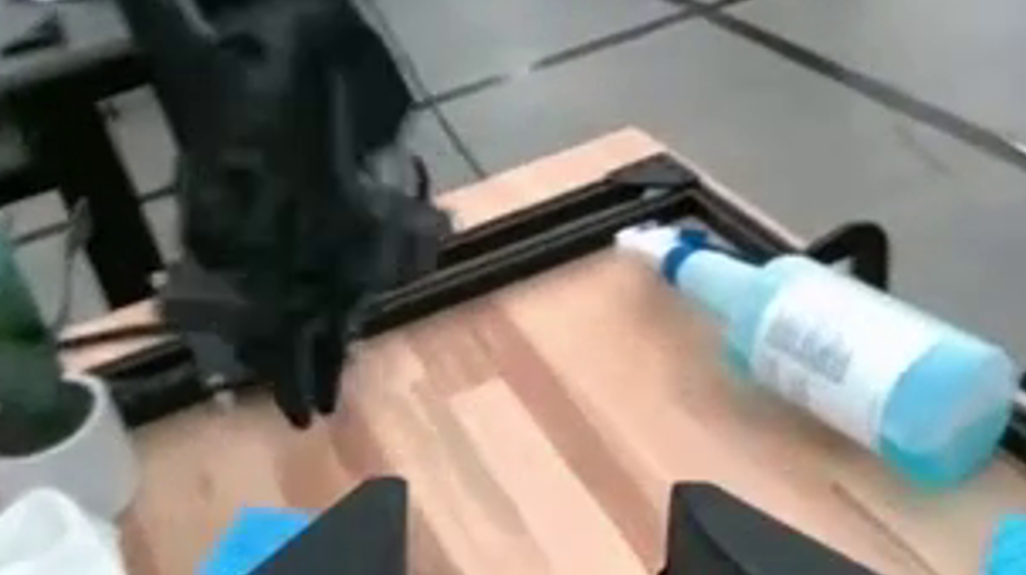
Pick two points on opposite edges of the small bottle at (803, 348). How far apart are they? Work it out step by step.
True size ≈ 8.5 cm
Endpoints: (780, 395), (842, 271)
Size in the image = √((842 − 780)² + (395 − 271)²) = 139 px
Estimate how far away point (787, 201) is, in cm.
256.9
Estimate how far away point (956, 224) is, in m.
2.370
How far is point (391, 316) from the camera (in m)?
0.885
